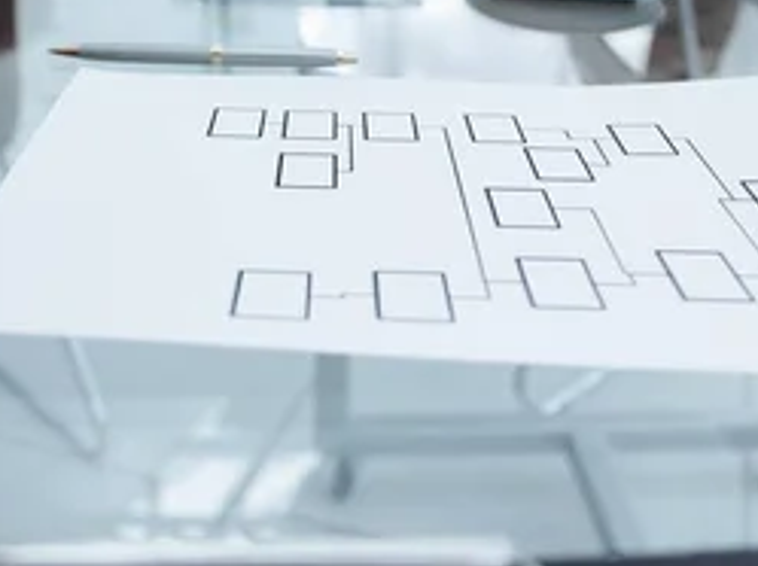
How far off is the silver pen at <208, 56> from the surface at <1, 314>?
(1) 118 millimetres
(2) 199 millimetres
(3) 335 millimetres
-> (2) 199 millimetres
How far does the camera sit from the silver pen at <208, 56>?
(1) 257 millimetres
(2) 1060 millimetres
(3) 521 millimetres
-> (3) 521 millimetres
Guess how far the surface at <1, 314> is from the lens.
(1) 2126 millimetres
(2) 635 millimetres
(3) 1162 millimetres
(4) 347 millimetres
-> (4) 347 millimetres
What distance is the white paper with flowchart at <503, 229> from the camera at?
(1) 3767 millimetres
(2) 1774 millimetres
(3) 835 millimetres
(4) 393 millimetres
-> (4) 393 millimetres
